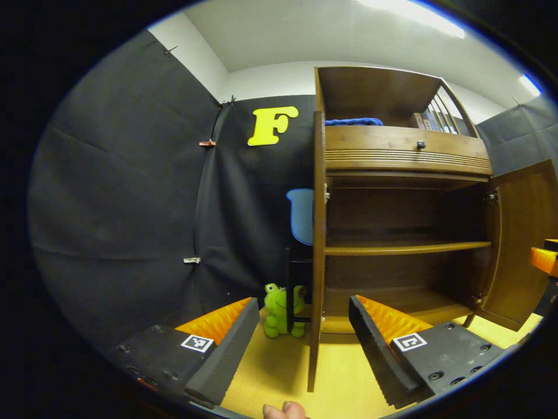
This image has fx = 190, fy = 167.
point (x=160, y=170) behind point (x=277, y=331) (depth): 15.6 centimeters
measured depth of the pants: No pants in view
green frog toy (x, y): (x=279, y=311)
